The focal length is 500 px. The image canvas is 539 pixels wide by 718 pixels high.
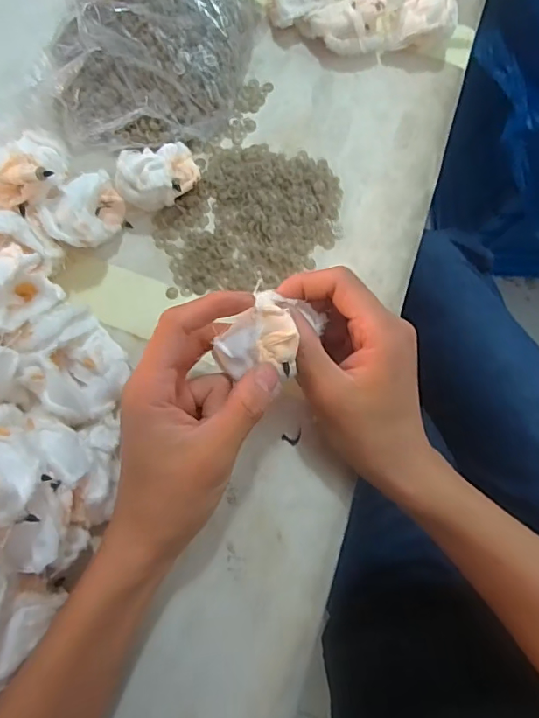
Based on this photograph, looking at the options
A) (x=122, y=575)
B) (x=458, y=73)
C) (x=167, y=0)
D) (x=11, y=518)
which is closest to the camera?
(x=11, y=518)

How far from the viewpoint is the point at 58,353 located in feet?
1.01

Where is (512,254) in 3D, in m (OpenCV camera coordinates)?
(0.523, -0.230, 1.104)

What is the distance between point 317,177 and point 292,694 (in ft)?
1.12

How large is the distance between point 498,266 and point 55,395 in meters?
1.06

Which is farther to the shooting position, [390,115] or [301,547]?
[390,115]

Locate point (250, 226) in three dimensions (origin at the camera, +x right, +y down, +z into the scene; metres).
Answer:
(-0.014, -0.100, 0.364)

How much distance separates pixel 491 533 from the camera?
31.0cm

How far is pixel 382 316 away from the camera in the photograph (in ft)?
0.93

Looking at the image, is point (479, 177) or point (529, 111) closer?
point (529, 111)

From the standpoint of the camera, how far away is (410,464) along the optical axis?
299mm

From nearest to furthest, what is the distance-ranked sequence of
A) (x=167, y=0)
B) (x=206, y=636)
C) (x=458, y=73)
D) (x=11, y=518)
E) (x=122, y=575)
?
(x=11, y=518)
(x=122, y=575)
(x=206, y=636)
(x=167, y=0)
(x=458, y=73)

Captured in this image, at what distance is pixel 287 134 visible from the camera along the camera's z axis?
383 millimetres

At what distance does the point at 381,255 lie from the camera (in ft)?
1.21

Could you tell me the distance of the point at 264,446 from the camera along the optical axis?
34.3 centimetres

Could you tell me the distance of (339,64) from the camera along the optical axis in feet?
1.31

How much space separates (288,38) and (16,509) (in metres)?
0.41

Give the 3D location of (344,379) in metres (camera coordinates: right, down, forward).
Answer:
(0.042, 0.011, 0.289)

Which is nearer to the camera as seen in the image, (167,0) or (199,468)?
(199,468)

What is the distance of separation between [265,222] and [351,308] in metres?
0.12

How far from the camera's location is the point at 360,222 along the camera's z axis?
373mm

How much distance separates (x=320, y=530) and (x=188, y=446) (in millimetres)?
121

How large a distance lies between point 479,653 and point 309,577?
17.4 cm
